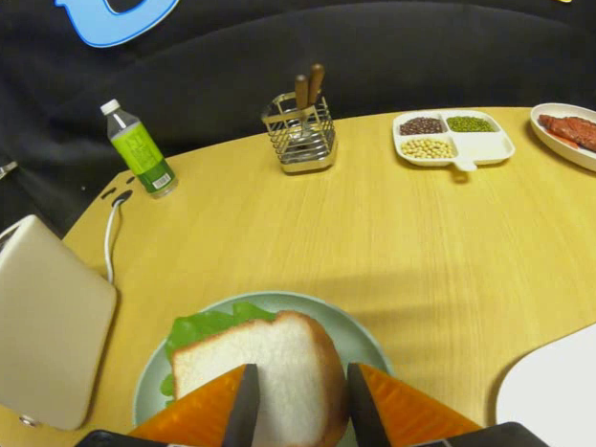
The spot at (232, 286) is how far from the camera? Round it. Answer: Around 30 centimeters.
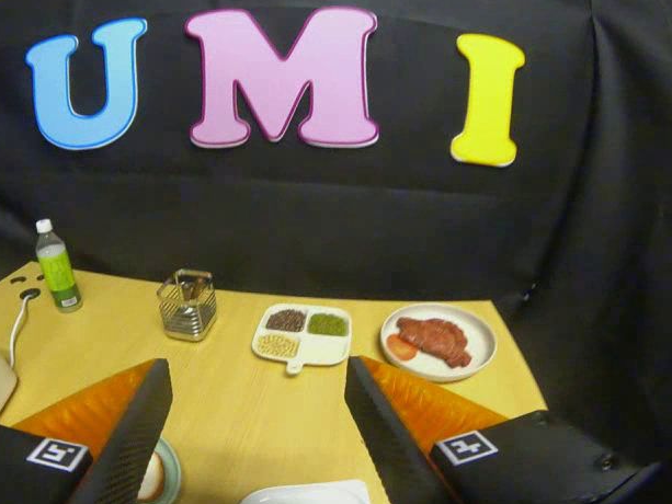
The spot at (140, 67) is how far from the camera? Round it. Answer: Around 55 centimeters.
